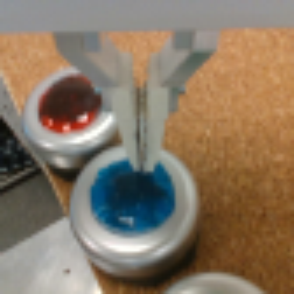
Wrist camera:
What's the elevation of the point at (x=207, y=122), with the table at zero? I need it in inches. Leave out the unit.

0.0

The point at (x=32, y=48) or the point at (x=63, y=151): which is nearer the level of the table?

point at (x=32, y=48)

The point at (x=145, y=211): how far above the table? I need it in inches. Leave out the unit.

1.8

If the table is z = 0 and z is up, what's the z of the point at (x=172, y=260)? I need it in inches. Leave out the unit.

1.1

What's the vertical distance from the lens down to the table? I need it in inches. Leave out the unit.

8.2

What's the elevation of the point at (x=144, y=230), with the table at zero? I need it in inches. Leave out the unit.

1.7

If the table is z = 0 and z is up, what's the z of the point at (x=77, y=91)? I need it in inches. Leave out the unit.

1.7

